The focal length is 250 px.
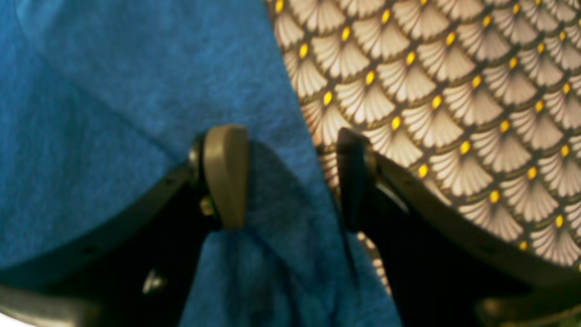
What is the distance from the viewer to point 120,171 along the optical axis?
12.0 centimetres

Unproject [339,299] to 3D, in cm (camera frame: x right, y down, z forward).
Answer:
(2.2, 6.2, 11.3)

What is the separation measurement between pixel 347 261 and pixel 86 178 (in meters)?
0.13

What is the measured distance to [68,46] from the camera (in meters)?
0.13

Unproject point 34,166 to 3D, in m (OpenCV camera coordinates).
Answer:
(-0.124, 0.001, 0.118)

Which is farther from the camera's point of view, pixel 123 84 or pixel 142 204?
pixel 123 84

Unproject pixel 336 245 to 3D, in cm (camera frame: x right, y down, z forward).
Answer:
(2.1, 3.8, 11.6)

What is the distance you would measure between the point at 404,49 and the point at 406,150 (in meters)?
0.06

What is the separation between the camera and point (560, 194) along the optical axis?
13.1cm

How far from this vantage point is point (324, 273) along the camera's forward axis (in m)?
0.11

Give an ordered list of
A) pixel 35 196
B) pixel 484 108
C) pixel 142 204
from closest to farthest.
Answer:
pixel 142 204, pixel 35 196, pixel 484 108

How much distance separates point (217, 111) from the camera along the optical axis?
127mm

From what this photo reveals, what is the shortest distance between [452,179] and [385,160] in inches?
2.55

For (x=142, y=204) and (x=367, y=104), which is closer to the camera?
(x=142, y=204)

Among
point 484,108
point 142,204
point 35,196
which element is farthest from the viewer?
point 484,108

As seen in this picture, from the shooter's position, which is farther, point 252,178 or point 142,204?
point 252,178

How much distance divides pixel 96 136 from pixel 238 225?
0.09 m

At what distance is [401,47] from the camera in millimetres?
139

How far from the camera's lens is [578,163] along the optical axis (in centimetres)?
13.5

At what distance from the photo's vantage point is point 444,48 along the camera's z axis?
141mm

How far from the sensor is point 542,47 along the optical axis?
0.15m

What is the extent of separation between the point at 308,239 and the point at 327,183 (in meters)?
0.03

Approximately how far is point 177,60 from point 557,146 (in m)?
0.21
